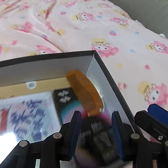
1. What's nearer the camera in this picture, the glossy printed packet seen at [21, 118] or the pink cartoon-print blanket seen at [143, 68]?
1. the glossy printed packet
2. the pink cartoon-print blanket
1. the glossy printed packet
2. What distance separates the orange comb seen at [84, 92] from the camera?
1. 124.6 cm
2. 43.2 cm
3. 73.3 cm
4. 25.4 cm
4. 25.4 cm
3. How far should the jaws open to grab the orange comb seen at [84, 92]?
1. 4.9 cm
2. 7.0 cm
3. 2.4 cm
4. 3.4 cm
1. 4.9 cm
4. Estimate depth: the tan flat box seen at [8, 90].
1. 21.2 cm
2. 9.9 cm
1. 21.2 cm
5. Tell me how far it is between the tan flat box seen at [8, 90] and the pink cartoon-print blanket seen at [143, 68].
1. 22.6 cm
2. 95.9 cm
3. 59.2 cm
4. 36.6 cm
4. 36.6 cm
